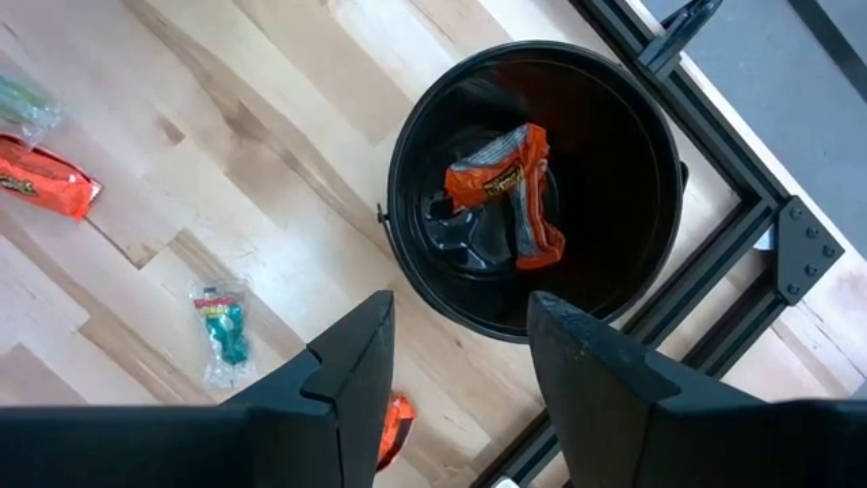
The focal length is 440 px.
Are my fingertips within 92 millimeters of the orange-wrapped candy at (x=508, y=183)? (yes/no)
No.
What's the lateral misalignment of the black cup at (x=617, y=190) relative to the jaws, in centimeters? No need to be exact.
10 centimeters right.
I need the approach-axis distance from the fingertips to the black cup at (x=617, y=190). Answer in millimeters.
Approximately 164 millimeters.
